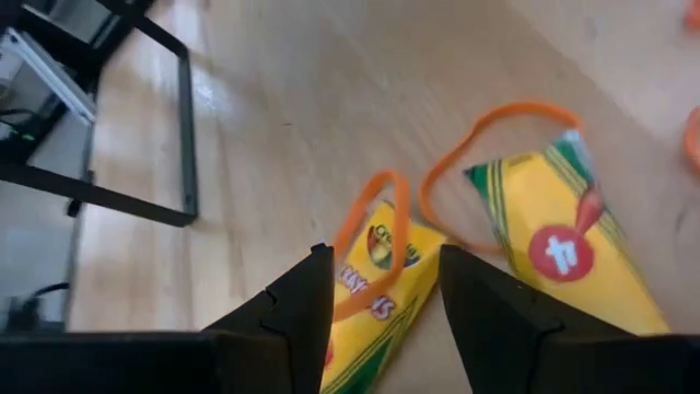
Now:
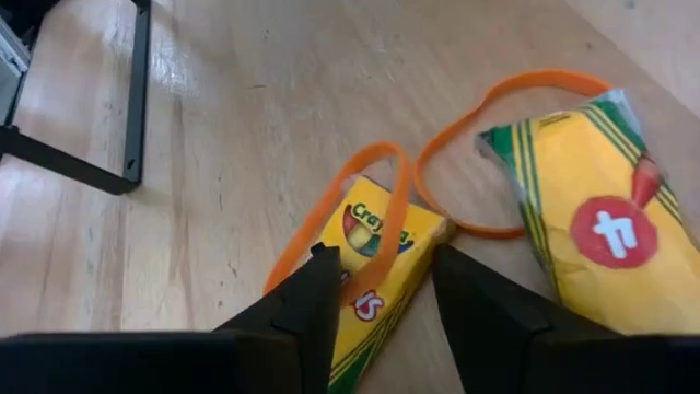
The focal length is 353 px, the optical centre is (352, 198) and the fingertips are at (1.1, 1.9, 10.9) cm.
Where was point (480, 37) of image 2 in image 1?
[468, 71]
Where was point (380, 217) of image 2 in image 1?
[393, 235]
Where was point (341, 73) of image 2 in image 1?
[354, 110]
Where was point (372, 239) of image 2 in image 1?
[389, 254]
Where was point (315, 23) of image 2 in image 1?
[329, 64]
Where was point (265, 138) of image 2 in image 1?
[295, 171]
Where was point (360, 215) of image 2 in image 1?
[380, 234]
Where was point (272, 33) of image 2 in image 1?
[294, 77]
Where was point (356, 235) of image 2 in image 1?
[376, 252]
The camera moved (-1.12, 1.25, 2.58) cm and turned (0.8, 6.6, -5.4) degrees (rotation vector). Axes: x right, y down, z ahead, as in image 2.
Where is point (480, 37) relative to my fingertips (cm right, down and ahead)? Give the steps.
In image 1: (468, 71)
Lens distortion: small
Corrected for the turn = (468, 71) rotated by (-0.8, -6.6, 5.4) degrees = (435, 90)
Disparity in y = 90 − 37 = 53 px
Pixels from centre = 90 − 198 = -108 px
Depth = (focal length × move down − pixels from centre × move ahead) / disparity = (353 × 1.25 − (-108) × 2.58) / 53 = (441.25 − (-278.64)) / 53 = 719.89 / 53 = 13.6 cm
Right of the camera = (x − centre x) × depth / focal length = (480 − 352) × 13.6 / 353 = 4.9 cm
Down from the camera = (y − centre y) × depth / focal length = (37 − 198) × 13.6 / 353 = -6.2 cm
Offset = (right, down, depth) − fingertips = (4.9, -6.2, 13.6) − (1.1, 1.9, 10.9) = (3.8, -8.1, 2.7) cm
If I closed now, would that point be between the fingertips? no
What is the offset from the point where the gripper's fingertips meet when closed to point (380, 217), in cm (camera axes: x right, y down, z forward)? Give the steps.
In image 1: (393, 235)
Lens distortion: small
Corrected for the turn = (393, 235) rotated by (-0.8, -6.6, 5.4) degrees = (348, 242)
Disparity in x = 348 − 380 = -32 px
Pixels from centre = 348 − 352 = -4 px
Depth = (focal length × move right − pixels from centre × move ahead) / disparity = (353 × (-1.12) − (-4) × 2.58) / (-32) = (-395.36 − (-10.32)) / (-32) = -385.04 / (-32) = 12.0 cm
Right of the camera = (x − centre x) × depth / focal length = (380 − 352) × 12.0 / 353 = 1.0 cm
Down from the camera = (y − centre y) × depth / focal length = (217 − 198) × 12.0 / 353 = 0.6 cm
Offset = (right, down, depth) − fingertips = (1.0, 0.6, 12.0) − (1.1, 1.9, 10.9) = (-0.1, -1.3, 1.1) cm
If I closed now, would that point be between the fingertips? maybe
